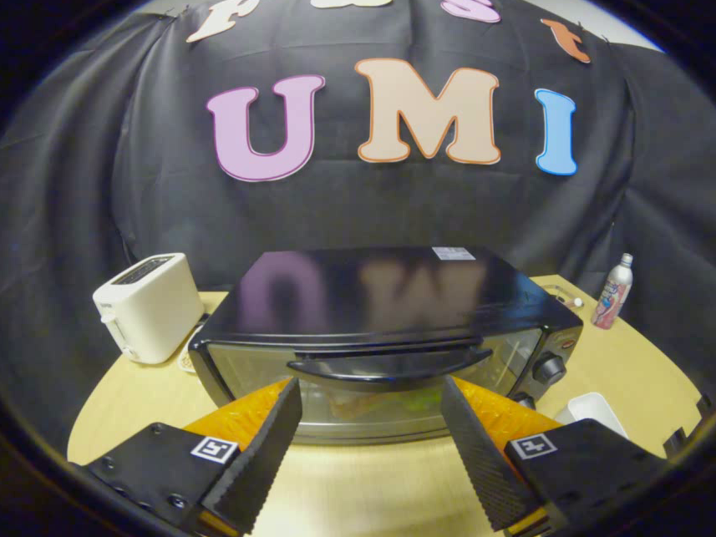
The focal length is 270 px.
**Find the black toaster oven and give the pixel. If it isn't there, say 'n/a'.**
x=378, y=298

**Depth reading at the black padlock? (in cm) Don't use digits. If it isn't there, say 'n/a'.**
n/a

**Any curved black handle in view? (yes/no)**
Yes.

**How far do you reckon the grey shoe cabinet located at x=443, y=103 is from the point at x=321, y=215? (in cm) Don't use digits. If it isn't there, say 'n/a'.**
n/a

